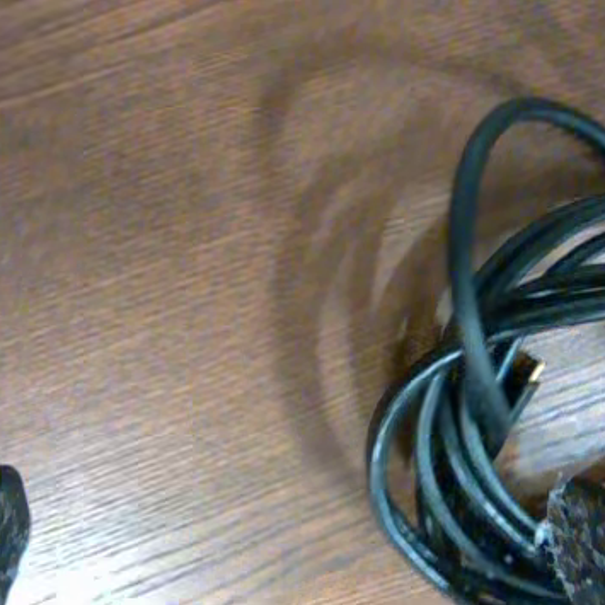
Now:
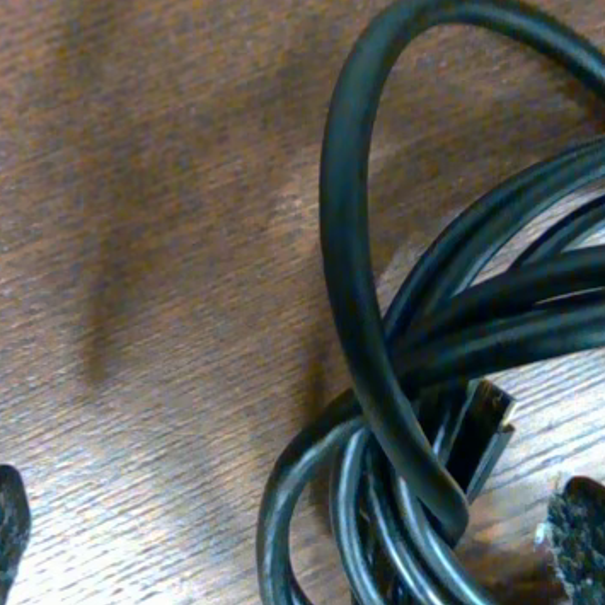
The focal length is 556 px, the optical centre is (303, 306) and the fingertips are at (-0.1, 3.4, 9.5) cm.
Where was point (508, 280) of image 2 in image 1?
[543, 282]
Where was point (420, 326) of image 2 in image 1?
[485, 308]
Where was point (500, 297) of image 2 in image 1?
[538, 292]
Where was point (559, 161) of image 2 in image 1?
[582, 205]
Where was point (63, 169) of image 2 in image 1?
[249, 189]
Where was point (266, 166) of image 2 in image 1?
[383, 195]
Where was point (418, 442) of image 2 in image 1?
[483, 377]
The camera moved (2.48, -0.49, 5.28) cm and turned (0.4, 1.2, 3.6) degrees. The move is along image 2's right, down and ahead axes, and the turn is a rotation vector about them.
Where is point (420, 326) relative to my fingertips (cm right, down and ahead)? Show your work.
Match in image 1: (485, 308)
Lens distortion: small
Without the rotation = (485, 308) rotated by (-0.4, -1.2, -3.6) degrees = (472, 301)
Parallax in x = 472 - 420 = 52 px
Pixels from centre = 472 - 303 = 169 px
Depth = (focal length · move right - pixels from centre · move ahead) / parallax = (556 · 2.48 - 169 · 5.28) / 52 = (1378.88 - 892.32) / 52 = 486.56 / 52 = 9.4 cm
Right of the camera = (x - centre x) · depth / focal length = (420 - 303) · 9.4 / 556 = 2.0 cm
Down from the camera = (y - centre y) · depth / focal length = (326 - 306) · 9.4 / 556 = 0.3 cm
Offset = (right, down, depth) - fingertips = (2.0, 0.3, 9.4) - (-0.1, 3.4, 9.5) = (2.1, -3.1, -0.1) cm
Between the fingers? no
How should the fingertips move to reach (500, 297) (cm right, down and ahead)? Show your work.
Match in image 1: (538, 292)
Lens distortion: small
Without the rotation = (538, 292) rotated by (-0.4, -1.2, -3.6) degrees = (523, 282)
Parallax in x = 523 - 500 = 23 px
Pixels from centre = 523 - 303 = 220 px
Depth = (focal length · move right - pixels from centre · move ahead) / parallax = (556 · 2.48 - 220 · 5.28) / 23 = (1378.88 - 1161.6) / 23 = 217.28 / 23 = 9.4 cm
Right of the camera = (x - centre x) · depth / focal length = (500 - 303) · 9.4 / 556 = 3.3 cm
Down from the camera = (y - centre y) · depth / focal length = (297 - 306) · 9.4 / 556 = -0.2 cm
Offset = (right, down, depth) - fingertips = (3.3, -0.2, 9.4) - (-0.1, 3.4, 9.5) = (3.4, -3.6, -0.1) cm
Between the fingers? no
